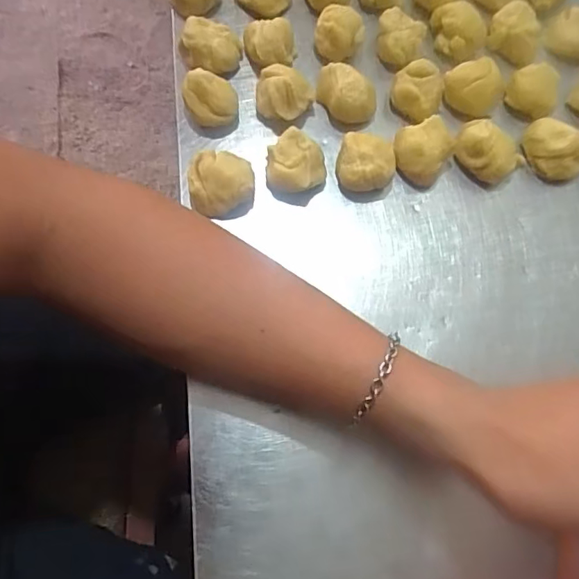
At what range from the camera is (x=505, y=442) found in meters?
0.245

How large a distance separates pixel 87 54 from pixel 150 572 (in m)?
1.213

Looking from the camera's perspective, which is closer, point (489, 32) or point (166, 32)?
point (489, 32)

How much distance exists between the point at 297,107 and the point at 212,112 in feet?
0.197

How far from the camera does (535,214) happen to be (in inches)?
15.18

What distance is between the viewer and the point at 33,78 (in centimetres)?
126.6

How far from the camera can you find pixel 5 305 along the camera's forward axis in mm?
509

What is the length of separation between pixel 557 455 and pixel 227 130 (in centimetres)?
28.8

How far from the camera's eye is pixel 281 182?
1.179 feet

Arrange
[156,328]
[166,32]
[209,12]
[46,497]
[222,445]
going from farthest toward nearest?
1. [166,32]
2. [46,497]
3. [209,12]
4. [222,445]
5. [156,328]

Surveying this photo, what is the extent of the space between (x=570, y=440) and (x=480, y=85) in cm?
25.9

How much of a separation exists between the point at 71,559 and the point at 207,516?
284mm

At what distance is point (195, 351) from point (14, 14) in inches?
53.82

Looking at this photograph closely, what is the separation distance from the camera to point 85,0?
4.305ft

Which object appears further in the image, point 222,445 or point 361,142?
point 361,142

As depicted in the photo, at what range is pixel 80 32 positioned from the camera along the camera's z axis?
51.36 inches

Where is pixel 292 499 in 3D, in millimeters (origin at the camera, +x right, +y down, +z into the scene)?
(2, 124, 310)

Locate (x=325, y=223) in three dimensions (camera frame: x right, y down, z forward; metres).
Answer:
(0.026, -0.048, 0.381)

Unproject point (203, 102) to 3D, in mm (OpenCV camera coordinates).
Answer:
(-60, -129, 362)

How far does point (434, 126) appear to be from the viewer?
36.4 cm

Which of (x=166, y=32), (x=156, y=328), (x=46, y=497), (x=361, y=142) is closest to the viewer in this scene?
(x=156, y=328)

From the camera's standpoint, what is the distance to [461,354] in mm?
346

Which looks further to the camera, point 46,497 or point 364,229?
point 46,497
